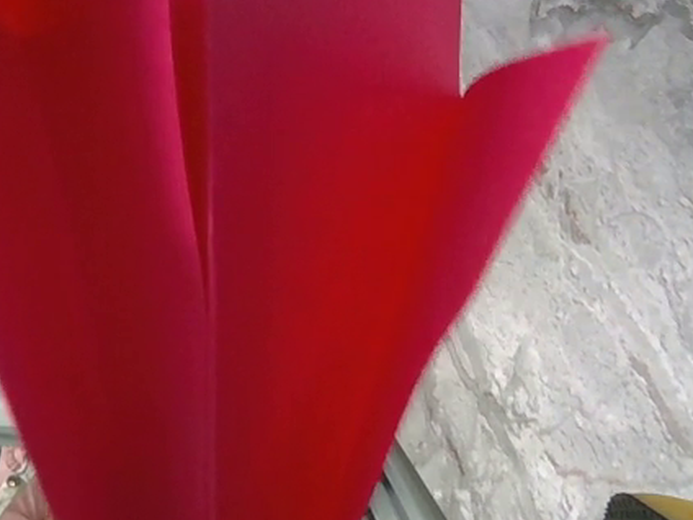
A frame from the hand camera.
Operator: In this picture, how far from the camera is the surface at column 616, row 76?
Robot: Somewhere near 0.305 metres.
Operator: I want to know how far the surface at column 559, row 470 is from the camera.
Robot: Approximately 0.282 metres.
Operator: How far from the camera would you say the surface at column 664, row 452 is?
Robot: 0.238 metres or so.
